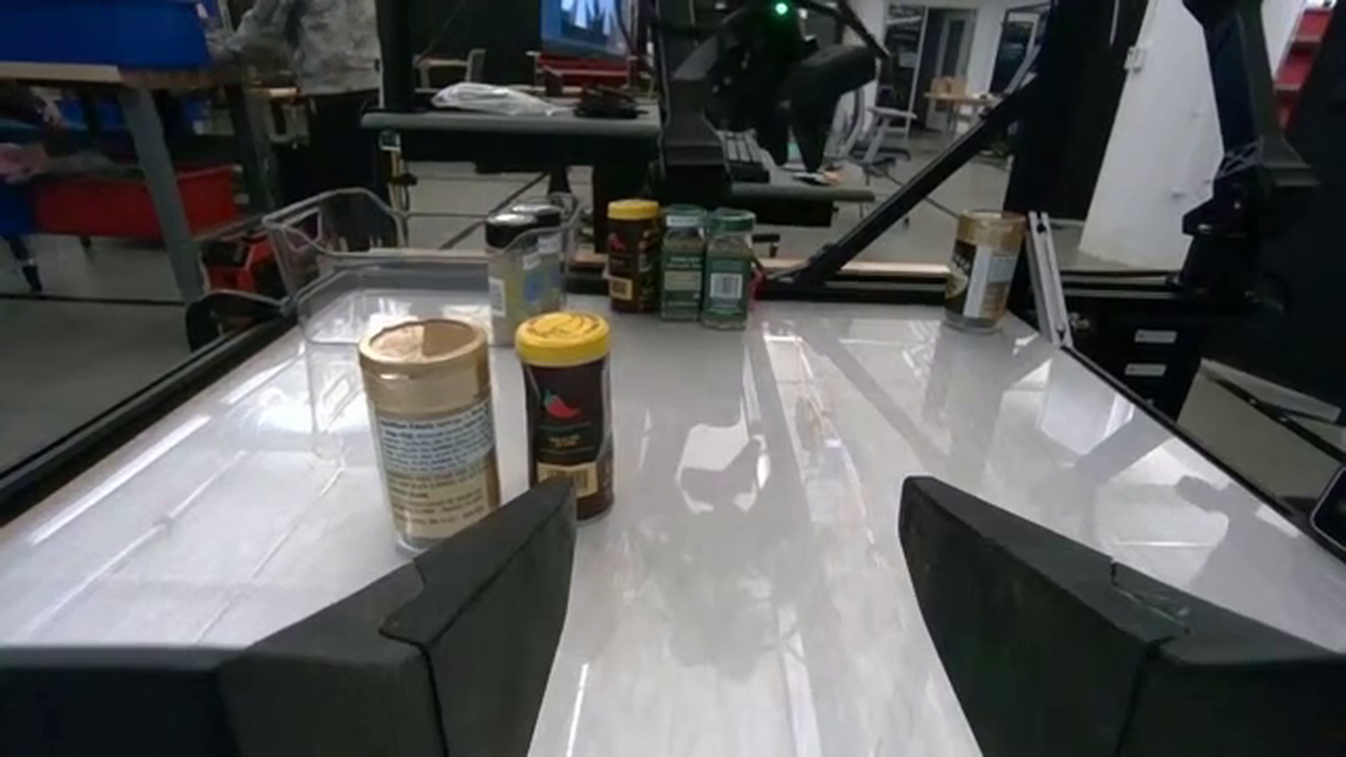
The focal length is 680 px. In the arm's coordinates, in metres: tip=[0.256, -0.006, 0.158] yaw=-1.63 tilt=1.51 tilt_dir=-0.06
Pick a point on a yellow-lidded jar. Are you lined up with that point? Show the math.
Yellow-lidded jar: pixel (564, 415)
Where the gripper would land if lowered vertically: below the image
Error right in the image ~ -0.066 m
Error up in the image ~ 0.220 m
Image right, in the arm's axes = (cos(yaw), sin(yaw)) = (cos(-1.63), sin(-1.63)) = (-0.059, -0.998)
Image up, in the arm's axes = (-sin(yaw), cos(yaw)) = (0.998, -0.059)
Move = error right * image right + error up * image up = -0.066 * (-0.059, -0.998) + 0.220 * (0.998, -0.059) = (0.223, 0.053) m
Goal = tip + move = (0.256, -0.006) + (0.223, 0.053) = (0.479, 0.047) m
Distance to move = sqrt(0.223**2 + 0.053**2) = 0.229 m
Lined up (within 0.02 m)? 0.229 >= 0.02, so no
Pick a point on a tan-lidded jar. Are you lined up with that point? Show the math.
Tan-lidded jar: pixel (430, 430)
Where the gripper would land if lowered vertically: below the image
Error right in the image ~ -0.122 m
Error up in the image ~ 0.186 m
Image right, in the arm's axes = (cos(yaw), sin(yaw)) = (cos(-1.63), sin(-1.63)) = (-0.059, -0.998)
Image up, in the arm's axes = (-sin(yaw), cos(yaw)) = (0.998, -0.059)
Move = error right * image right + error up * image up = -0.122 * (-0.059, -0.998) + 0.186 * (0.998, -0.059) = (0.193, 0.111) m
Goal = tip + move = (0.256, -0.006) + (0.193, 0.111) = (0.449, 0.105) m
Distance to move = sqrt(0.193**2 + 0.111**2) = 0.223 m
Lined up (within 0.02 m)? 0.223 >= 0.02, so no
